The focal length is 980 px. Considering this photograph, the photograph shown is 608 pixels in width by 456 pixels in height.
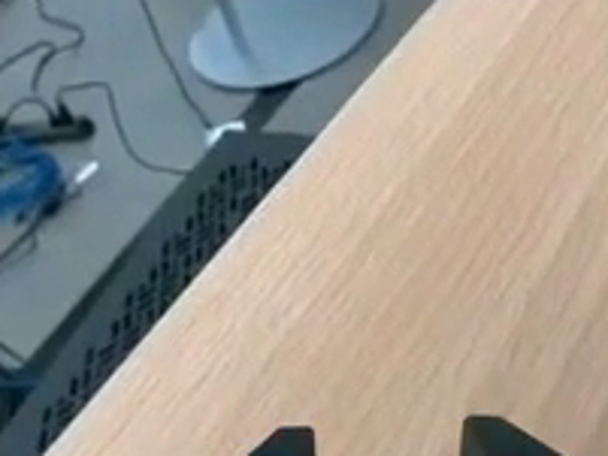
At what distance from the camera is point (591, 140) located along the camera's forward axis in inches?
8.36

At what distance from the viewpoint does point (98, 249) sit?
66.99 inches

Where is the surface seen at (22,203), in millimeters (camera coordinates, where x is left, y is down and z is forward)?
(529, -43, 1856)

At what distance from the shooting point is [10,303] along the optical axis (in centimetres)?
166.5

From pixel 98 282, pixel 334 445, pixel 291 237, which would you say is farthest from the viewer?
pixel 98 282

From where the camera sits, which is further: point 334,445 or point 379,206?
point 379,206

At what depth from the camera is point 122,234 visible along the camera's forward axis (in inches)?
67.63

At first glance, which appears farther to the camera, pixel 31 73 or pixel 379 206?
pixel 31 73

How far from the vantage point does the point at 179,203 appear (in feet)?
2.548

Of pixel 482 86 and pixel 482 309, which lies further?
pixel 482 86

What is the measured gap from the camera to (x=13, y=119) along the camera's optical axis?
2093mm

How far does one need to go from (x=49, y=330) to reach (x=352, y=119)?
142.1cm

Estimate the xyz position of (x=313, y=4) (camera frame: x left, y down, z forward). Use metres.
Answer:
(-0.019, -0.461, 2.074)

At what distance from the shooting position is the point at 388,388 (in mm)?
180

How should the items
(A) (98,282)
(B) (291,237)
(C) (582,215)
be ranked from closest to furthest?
1. (C) (582,215)
2. (B) (291,237)
3. (A) (98,282)

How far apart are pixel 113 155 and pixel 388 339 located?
1.760m

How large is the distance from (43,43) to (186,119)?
1.860 ft

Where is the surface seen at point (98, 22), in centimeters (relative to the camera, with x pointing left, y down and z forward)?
(47.3, -46.9, 229.3)

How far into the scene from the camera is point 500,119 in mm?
226

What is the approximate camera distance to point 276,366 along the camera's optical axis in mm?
192

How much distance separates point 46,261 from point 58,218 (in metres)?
0.110

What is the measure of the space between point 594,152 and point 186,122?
5.686ft

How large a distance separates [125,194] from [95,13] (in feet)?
2.304
